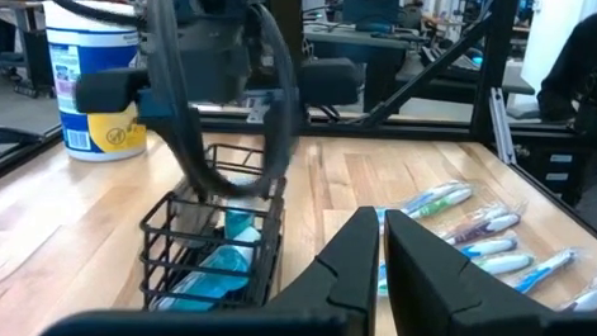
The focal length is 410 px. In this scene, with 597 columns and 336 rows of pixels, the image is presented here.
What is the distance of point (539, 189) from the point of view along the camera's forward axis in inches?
23.30

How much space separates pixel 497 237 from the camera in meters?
0.456

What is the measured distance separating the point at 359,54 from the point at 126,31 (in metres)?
0.713

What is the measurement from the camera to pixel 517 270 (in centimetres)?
40.6

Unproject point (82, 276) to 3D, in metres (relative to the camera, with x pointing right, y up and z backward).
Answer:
(-0.191, -0.096, -0.390)

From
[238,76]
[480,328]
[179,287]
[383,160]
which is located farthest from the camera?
[383,160]

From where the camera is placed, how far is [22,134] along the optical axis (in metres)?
0.643

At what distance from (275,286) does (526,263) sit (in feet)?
0.852

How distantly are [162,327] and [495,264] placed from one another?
43.4cm

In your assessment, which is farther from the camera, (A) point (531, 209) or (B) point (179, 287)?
(A) point (531, 209)

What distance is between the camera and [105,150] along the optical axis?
61.8 centimetres

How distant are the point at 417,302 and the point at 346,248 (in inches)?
0.64

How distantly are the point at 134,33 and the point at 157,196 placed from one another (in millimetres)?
247

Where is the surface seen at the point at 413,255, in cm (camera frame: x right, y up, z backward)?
(2.2, -1.7, -7.6)

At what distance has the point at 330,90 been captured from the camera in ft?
0.905

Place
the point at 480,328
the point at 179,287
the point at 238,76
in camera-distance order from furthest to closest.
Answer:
the point at 179,287
the point at 238,76
the point at 480,328

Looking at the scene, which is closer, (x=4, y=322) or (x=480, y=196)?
(x=4, y=322)

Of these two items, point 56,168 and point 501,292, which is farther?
point 56,168

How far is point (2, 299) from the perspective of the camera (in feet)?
1.183

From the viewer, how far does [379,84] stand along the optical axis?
1178mm

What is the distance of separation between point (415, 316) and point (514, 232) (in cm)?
46.8

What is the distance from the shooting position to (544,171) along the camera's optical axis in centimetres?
82.2

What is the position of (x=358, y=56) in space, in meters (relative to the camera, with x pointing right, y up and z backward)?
(0.172, 0.321, -1.160)
